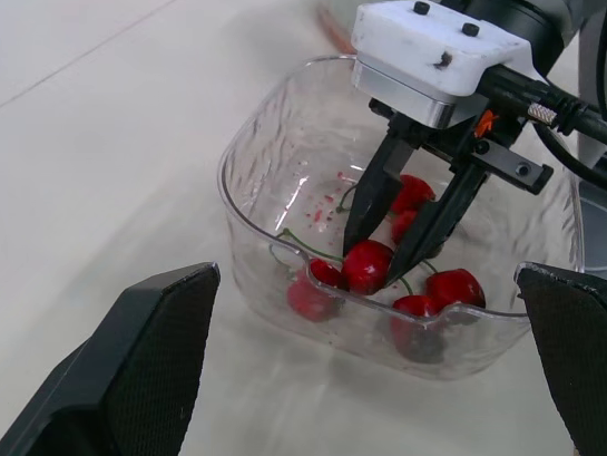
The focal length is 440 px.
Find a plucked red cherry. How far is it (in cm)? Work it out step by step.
Location: (366, 263)
Endpoints: (345, 261), (387, 272)
Span in pixels = sqrt((387 - 345)^2 + (272 - 261)^2) = 43 px
Actual span ≈ 2.2 cm
Distance = focal length * actual span / span in pixels = 440 * 2.2 / 43 = 22.5 cm
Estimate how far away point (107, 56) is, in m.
0.334
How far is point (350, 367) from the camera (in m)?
0.204
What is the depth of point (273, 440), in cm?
18.0
